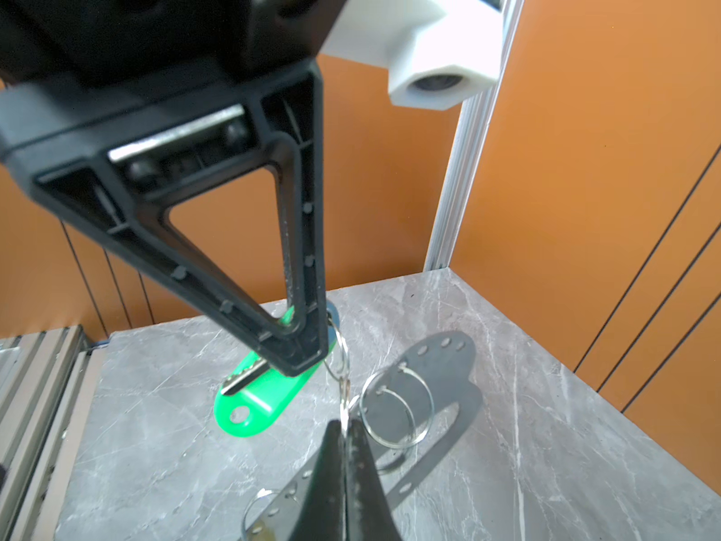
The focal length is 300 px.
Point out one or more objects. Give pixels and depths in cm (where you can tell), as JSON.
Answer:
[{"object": "wire ring", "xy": [394, 411]}, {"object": "green key", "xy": [263, 393], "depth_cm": 9.8}]

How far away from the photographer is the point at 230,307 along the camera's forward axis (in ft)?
0.27

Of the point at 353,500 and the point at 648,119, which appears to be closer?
the point at 353,500

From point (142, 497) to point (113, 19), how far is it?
0.42 metres

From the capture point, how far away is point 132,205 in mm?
62

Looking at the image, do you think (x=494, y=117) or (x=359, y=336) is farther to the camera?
(x=494, y=117)

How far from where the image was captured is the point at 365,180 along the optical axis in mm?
586

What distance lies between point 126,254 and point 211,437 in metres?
0.39

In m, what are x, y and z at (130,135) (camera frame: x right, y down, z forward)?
(-0.046, -0.025, 0.057)

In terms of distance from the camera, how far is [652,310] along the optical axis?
1.413ft

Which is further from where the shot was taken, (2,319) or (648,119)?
(2,319)

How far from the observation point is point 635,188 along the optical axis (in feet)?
1.39

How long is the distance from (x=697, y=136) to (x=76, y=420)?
0.82 metres

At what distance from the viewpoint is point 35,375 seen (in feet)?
1.31

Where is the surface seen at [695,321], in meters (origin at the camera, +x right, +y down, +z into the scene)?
(0.408, 0.058, 0.396)

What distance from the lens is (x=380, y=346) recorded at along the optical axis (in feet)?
1.74

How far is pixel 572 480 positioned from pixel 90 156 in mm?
524

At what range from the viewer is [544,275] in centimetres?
55.5
